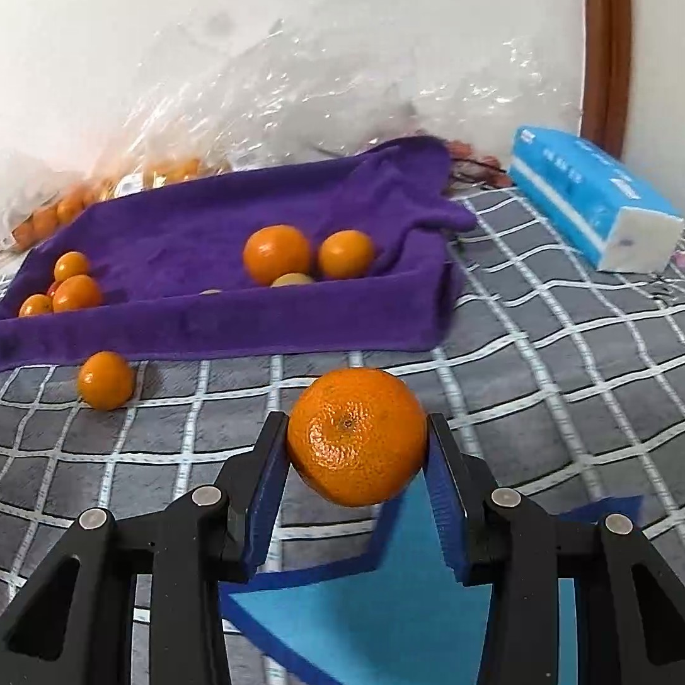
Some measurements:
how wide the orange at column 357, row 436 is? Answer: About 4.0cm across.
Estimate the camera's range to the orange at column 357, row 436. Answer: It's roughly 9.9cm from the lens.
